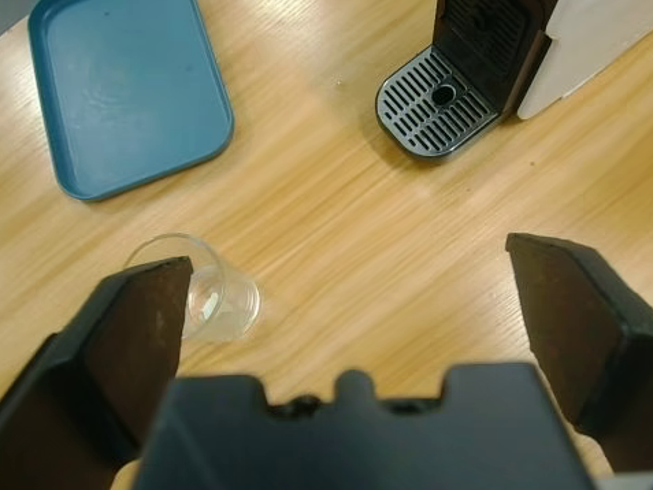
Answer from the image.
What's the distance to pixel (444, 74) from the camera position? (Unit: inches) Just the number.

13.5

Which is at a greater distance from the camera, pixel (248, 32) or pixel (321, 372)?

pixel (248, 32)

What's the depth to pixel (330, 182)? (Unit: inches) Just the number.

14.2

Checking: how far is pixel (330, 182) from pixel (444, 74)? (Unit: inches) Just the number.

5.0

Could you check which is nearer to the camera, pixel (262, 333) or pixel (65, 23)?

pixel (262, 333)

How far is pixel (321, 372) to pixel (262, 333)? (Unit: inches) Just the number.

2.3

